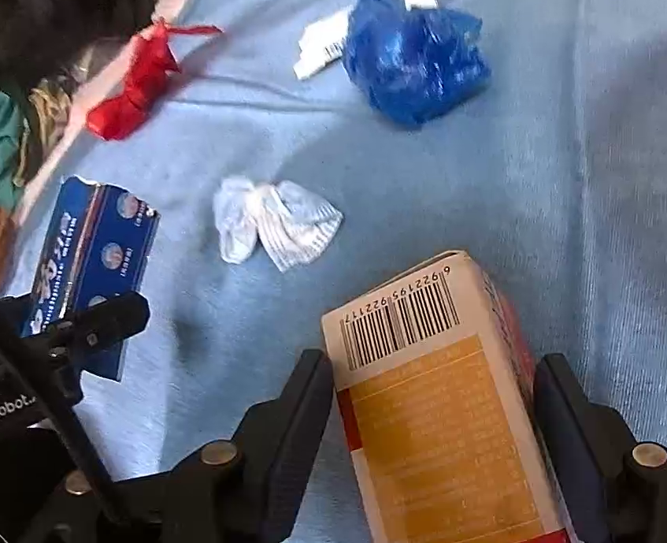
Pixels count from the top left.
Q1. Point to the blue bag, then give the depth in centimetres. Don't guess: give "None" if it isn't shown.
A1. (416,59), 23.1cm

Q2. I need to know which of the surface at (68,143) and the surface at (237,310) is farther from the camera.
A2. The surface at (68,143).

Q3. Where in the image do you see an orange carton, and how far from the camera (in centimetres)? Don't guess: give "None" if it isn't shown.
A3. (444,425), 10.3cm

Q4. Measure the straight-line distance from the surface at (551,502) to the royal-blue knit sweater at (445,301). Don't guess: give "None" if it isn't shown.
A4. None

Q5. camera to the surface at (612,422) distance pls
A5. ~7.9cm.

